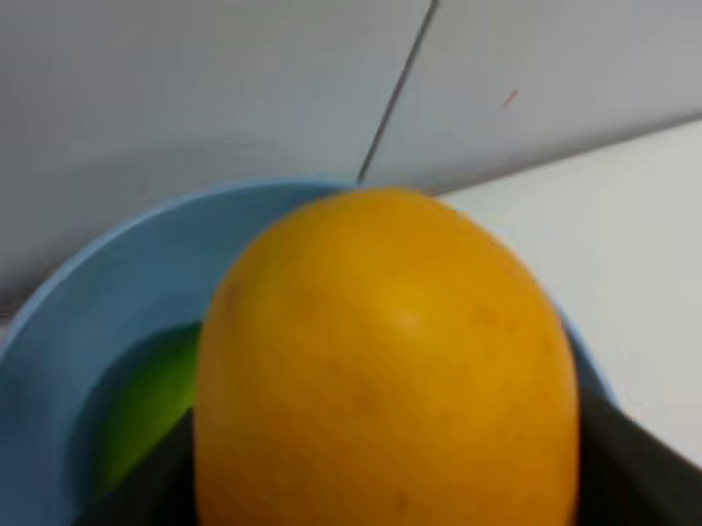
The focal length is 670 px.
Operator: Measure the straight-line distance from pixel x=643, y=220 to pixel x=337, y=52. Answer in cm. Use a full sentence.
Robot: The Euclidean distance from pixel x=643, y=220 to pixel x=337, y=52 measures 27.0 centimeters.
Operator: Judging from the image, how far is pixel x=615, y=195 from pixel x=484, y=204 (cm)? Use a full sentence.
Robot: The straight-line distance between pixel x=615, y=195 and pixel x=484, y=204 is 10.3 centimeters.
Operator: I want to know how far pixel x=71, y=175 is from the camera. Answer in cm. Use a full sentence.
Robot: The picture puts pixel x=71, y=175 at a depth of 29.0 centimeters.
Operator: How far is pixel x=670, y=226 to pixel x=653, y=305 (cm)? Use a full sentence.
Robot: The estimated distance from pixel x=653, y=305 to pixel x=670, y=226 is 7.2 centimeters.
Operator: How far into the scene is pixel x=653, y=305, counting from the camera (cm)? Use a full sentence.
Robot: The depth of pixel x=653, y=305 is 41.4 centimeters.
